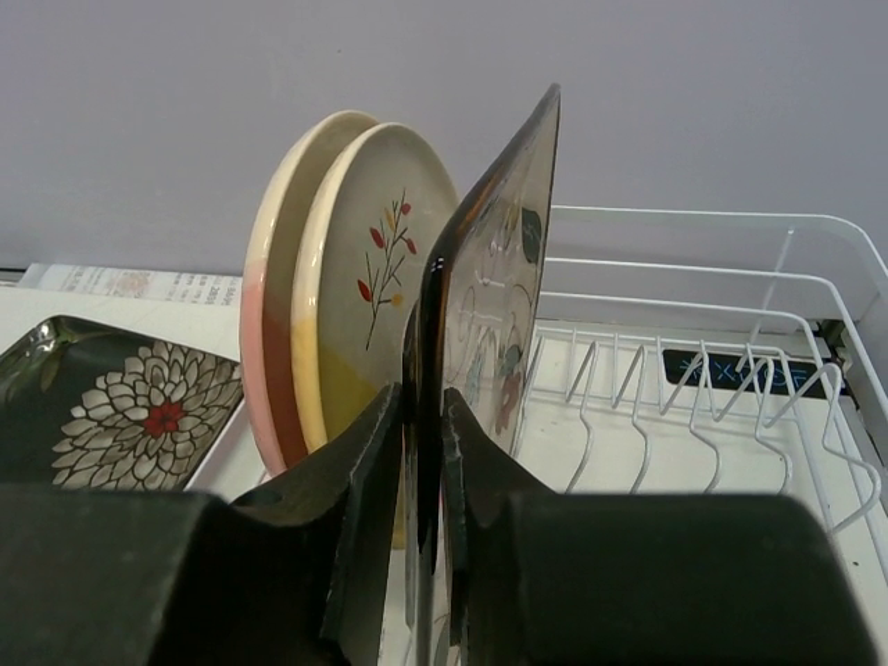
Prompt: Suppose a robot drags the square black floral plate at (108, 408) a little to the right. Relative to the image, is that away from the centre or toward the centre?
(1) toward the centre
(2) away from the centre
Response: (1)

Prompt: If the camera rolled a full turn around its lens axis, which side of the image would the cream floral plate at (294, 183) be on, right or left?
(1) left
(2) right
Response: (1)

Prompt: Which border of the image, right or left, is farther from the square black floral plate at (108, 408)?
(1) right
(2) left
Response: (1)

